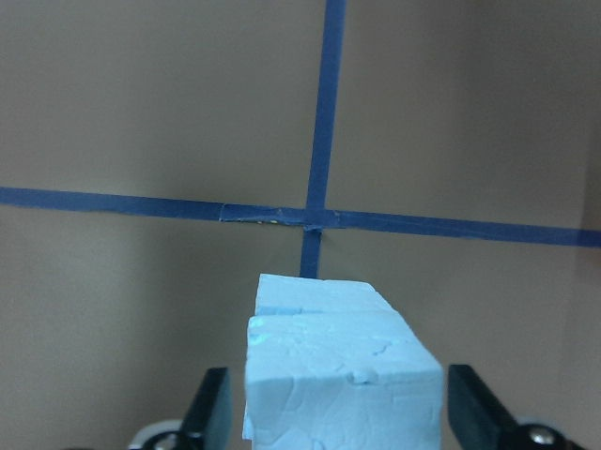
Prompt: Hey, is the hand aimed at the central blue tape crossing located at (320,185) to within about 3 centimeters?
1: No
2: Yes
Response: 1

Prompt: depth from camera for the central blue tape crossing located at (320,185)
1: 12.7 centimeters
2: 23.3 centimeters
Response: 2

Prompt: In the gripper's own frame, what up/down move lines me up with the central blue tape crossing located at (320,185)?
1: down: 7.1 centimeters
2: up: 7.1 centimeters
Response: 2

